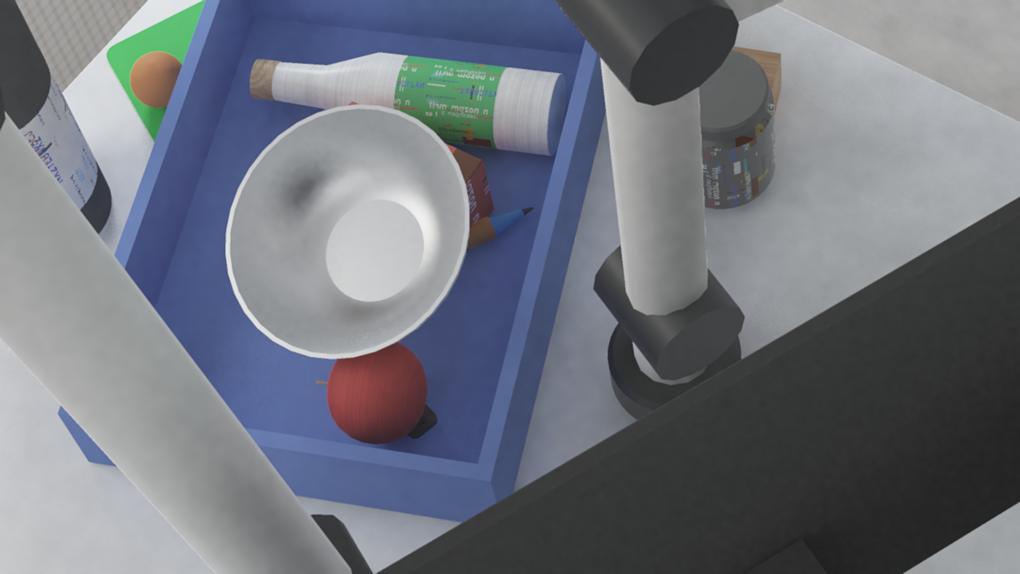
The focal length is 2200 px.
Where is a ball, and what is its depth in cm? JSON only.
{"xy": [154, 78], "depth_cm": 165.2}
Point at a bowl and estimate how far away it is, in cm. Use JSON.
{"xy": [347, 232], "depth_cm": 152.8}
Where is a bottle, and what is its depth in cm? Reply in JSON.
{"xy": [432, 96], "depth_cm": 158.9}
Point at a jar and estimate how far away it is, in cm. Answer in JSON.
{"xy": [736, 132], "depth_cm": 150.3}
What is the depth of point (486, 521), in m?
0.944
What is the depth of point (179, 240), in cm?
162.0
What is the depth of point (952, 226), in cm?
155.5
